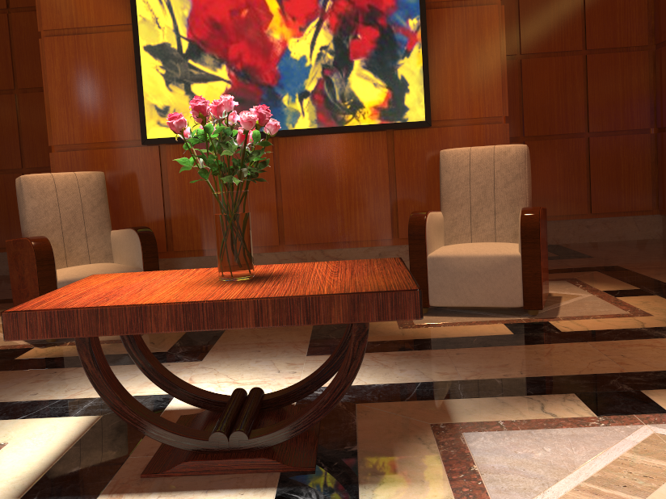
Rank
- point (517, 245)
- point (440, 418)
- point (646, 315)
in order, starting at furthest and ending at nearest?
point (517, 245) → point (646, 315) → point (440, 418)

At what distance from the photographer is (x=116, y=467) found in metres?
2.20

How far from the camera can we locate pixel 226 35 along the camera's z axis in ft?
15.8

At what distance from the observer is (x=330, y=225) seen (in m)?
5.01

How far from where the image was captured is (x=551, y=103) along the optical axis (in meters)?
7.03

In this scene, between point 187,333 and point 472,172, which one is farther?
point 472,172

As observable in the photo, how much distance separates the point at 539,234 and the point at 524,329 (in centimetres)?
55

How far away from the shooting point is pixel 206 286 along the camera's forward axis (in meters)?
2.23

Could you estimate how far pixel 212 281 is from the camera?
7.62 feet

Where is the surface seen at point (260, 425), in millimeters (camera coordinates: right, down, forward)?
(-240, 581, 2380)

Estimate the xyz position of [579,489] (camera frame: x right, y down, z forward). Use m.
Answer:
(0.64, 0.63, 1.90)

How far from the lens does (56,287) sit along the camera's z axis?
399 cm

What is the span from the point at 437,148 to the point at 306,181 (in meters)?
0.93

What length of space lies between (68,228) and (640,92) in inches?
216

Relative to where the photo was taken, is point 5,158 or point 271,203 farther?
point 5,158

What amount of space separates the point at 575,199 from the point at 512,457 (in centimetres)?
546

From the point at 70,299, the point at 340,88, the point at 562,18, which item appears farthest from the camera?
the point at 562,18

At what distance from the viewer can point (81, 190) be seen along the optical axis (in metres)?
4.51

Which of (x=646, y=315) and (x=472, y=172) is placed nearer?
(x=646, y=315)

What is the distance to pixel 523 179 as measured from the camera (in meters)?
4.35

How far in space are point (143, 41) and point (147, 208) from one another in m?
1.15

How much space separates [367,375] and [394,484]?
105 cm

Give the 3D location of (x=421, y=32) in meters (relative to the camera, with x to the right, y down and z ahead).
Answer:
(0.59, -1.46, 4.79)
